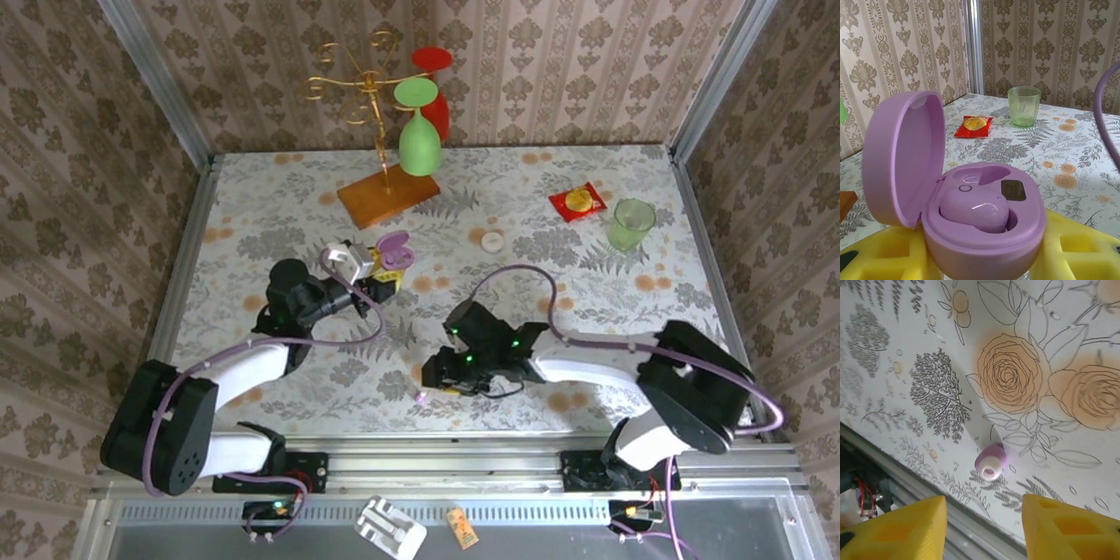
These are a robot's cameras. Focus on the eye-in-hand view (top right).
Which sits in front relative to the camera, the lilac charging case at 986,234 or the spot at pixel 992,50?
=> the lilac charging case at 986,234
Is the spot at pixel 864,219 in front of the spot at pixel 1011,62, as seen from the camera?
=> yep
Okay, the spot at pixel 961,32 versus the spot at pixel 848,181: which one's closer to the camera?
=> the spot at pixel 848,181
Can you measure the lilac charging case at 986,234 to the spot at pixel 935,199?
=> 2.4 cm
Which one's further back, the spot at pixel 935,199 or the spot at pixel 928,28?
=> the spot at pixel 928,28
